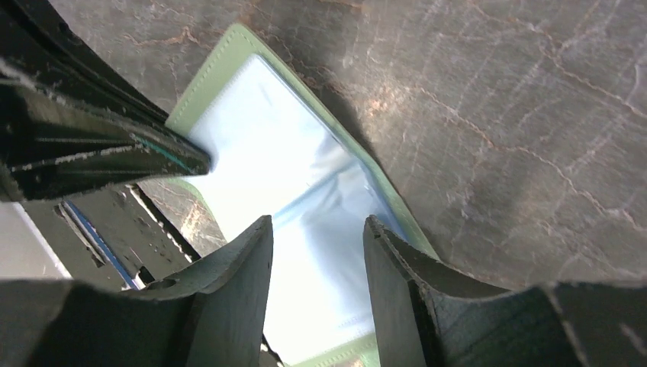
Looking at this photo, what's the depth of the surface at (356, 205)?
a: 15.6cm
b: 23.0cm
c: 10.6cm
a
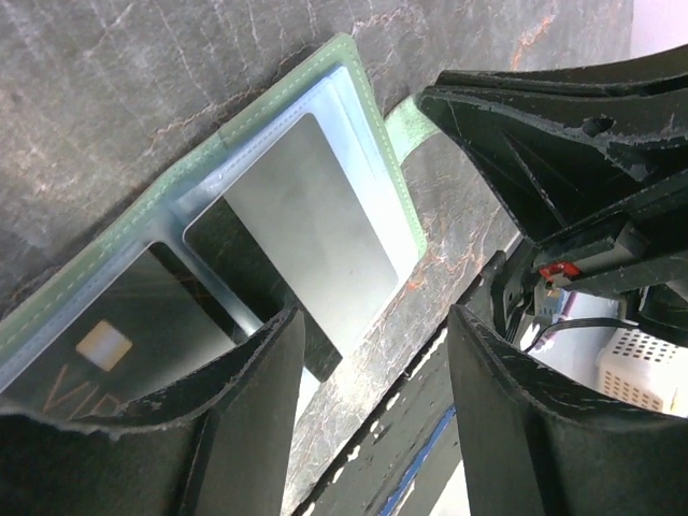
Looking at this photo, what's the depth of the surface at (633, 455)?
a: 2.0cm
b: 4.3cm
b
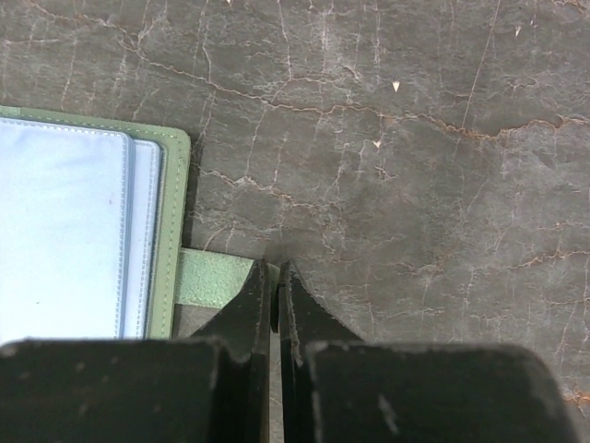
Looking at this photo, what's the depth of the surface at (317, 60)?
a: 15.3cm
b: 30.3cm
a
